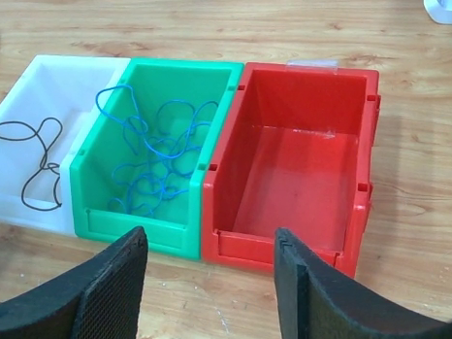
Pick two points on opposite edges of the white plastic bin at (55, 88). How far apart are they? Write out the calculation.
Real size ≈ 18.6 cm
Edge pixels: (10, 224), (62, 56)
Size in the image = √((62 - 10)² + (224 - 56)²) = 176 px
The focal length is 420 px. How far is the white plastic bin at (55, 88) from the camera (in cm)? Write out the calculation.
Depth = focal length × real size / size in the image = 420 × 18.6 / 176 = 44.4 cm
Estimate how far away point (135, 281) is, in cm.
12.4
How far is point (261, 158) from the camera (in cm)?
41.9
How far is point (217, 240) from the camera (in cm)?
32.8
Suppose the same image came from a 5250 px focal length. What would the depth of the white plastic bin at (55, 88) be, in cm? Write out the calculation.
Depth = focal length × real size / size in the image = 5250 × 18.6 / 176 = 554.8 cm
